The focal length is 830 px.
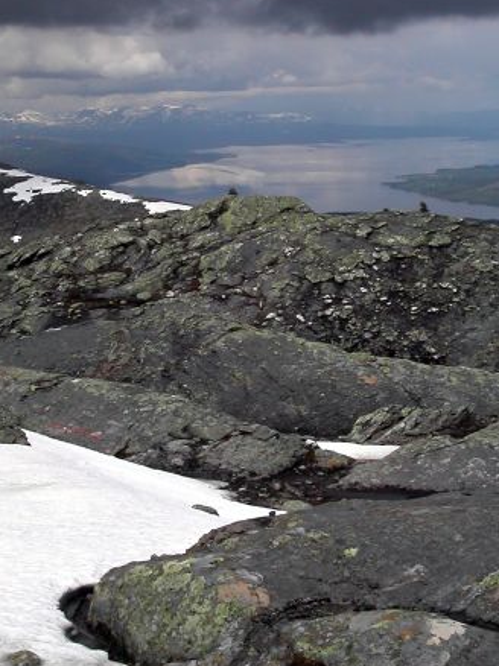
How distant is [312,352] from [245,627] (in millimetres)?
23721

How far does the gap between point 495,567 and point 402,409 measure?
19.7 meters

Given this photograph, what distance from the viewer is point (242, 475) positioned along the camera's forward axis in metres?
28.6

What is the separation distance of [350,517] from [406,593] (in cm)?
297

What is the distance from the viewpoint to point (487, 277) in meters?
46.0

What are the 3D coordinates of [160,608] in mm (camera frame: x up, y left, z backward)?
(-4677, 1527, -14606)

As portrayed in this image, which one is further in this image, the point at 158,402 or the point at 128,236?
the point at 128,236

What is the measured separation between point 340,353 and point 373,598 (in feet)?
75.9

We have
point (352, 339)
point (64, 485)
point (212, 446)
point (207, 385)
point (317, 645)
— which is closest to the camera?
point (317, 645)

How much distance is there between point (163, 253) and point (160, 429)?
23.5 meters

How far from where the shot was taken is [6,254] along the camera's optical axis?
59.1 m

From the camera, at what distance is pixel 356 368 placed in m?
35.9

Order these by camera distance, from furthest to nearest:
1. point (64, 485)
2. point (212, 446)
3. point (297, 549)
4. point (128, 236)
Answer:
point (128, 236)
point (212, 446)
point (64, 485)
point (297, 549)

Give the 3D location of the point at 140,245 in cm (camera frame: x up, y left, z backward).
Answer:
(579, 720, -5444)

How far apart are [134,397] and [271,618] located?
65.3 ft

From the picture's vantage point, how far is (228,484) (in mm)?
28026

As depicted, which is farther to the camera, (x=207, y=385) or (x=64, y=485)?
(x=207, y=385)

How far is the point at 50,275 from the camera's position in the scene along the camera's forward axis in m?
52.7

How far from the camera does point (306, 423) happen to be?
112 feet

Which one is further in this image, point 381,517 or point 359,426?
point 359,426

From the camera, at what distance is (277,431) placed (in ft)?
109

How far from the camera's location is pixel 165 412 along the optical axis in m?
31.9

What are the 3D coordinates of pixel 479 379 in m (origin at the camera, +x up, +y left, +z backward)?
(-1.94, -9.84, -36.18)
